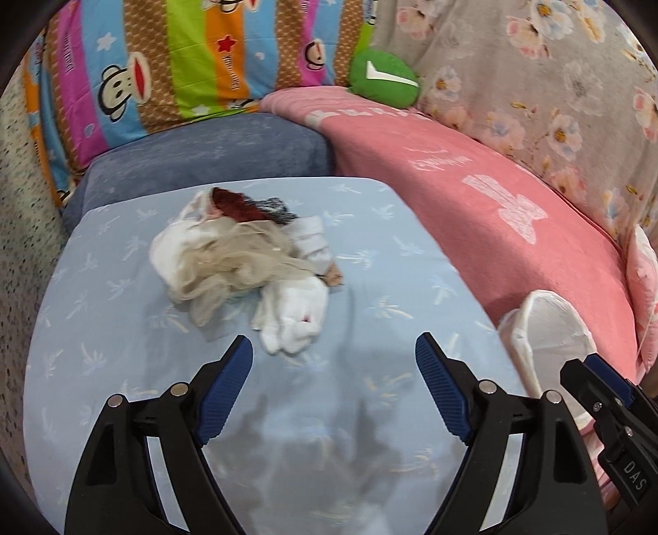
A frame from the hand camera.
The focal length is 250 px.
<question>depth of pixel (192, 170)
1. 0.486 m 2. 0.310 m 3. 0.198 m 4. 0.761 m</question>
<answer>1.</answer>
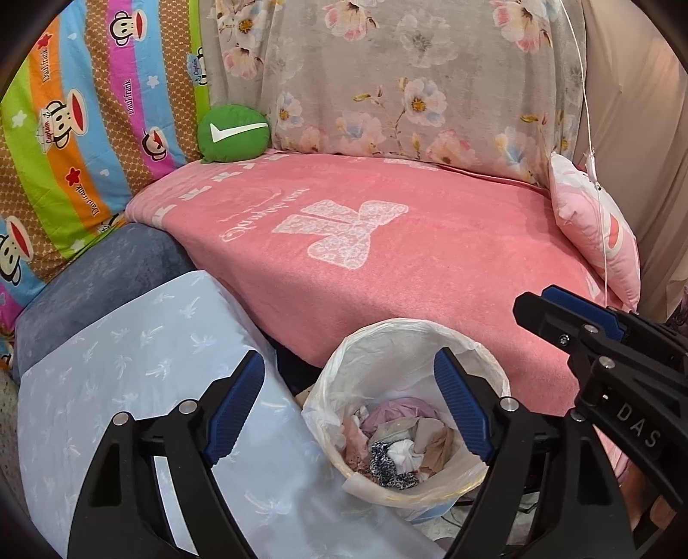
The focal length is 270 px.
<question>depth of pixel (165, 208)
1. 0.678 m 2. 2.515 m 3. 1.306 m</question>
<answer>1.</answer>
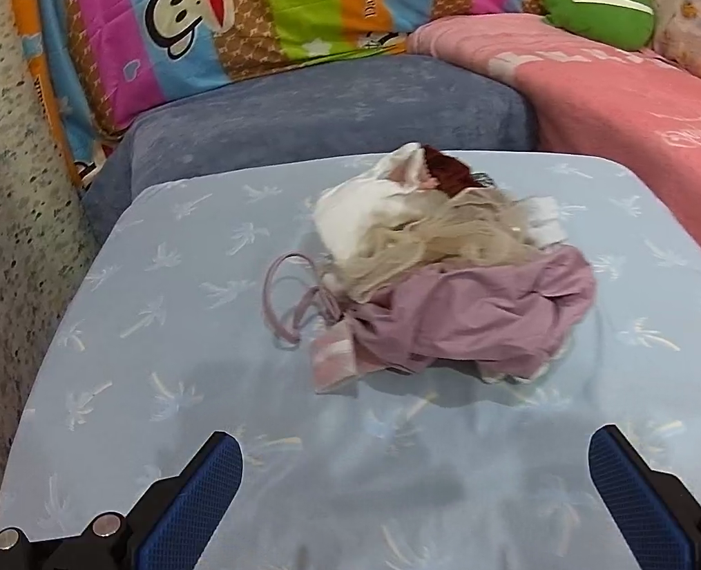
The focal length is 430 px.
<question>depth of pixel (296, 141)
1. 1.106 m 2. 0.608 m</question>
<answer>2.</answer>
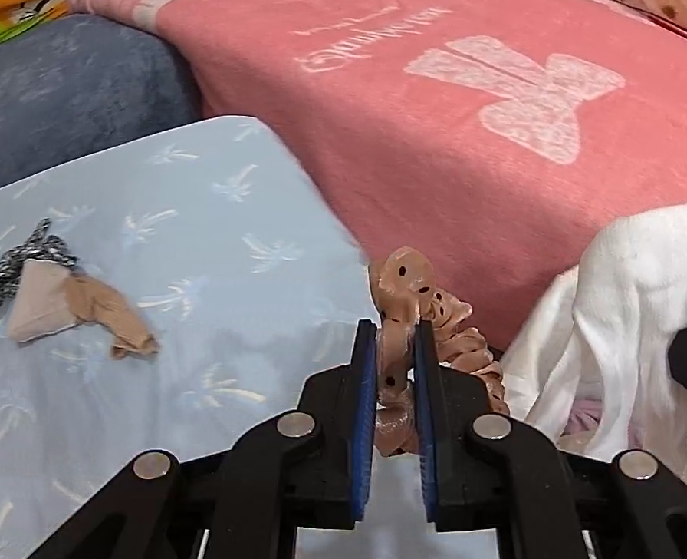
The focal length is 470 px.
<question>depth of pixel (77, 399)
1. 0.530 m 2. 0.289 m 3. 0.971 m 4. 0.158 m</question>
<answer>2.</answer>
